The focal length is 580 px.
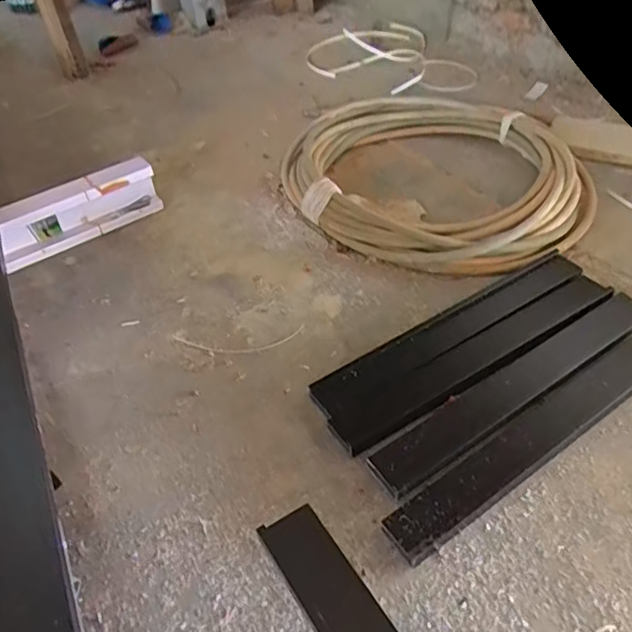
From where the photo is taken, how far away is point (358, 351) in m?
0.660

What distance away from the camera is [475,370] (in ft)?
2.038

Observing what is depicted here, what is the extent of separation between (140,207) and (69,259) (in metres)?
0.126

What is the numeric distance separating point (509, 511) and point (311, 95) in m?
0.845

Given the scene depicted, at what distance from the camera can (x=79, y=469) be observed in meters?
0.578

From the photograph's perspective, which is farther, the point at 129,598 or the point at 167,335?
the point at 167,335

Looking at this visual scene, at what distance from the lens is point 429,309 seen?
0.719 metres

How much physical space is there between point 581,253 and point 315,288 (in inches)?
13.66

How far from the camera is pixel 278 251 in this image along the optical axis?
0.805 m

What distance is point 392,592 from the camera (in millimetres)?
487

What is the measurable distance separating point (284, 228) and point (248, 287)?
123mm

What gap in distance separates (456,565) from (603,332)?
313 mm

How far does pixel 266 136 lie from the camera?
980 millimetres

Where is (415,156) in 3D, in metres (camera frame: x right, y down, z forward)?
(0.168, -0.271, 0.983)

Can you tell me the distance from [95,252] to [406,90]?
2.171 feet

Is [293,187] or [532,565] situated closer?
[532,565]

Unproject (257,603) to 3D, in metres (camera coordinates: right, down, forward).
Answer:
(-0.049, 0.241, 0.488)

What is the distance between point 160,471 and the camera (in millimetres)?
581

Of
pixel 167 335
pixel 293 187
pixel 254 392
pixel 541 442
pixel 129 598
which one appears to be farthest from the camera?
pixel 293 187

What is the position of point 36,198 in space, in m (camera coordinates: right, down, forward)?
(-0.373, -0.157, 0.775)

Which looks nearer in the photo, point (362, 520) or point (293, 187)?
point (362, 520)

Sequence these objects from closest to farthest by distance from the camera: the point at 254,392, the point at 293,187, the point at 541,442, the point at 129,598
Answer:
the point at 129,598 < the point at 541,442 < the point at 254,392 < the point at 293,187

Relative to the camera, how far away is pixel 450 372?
0.621 metres
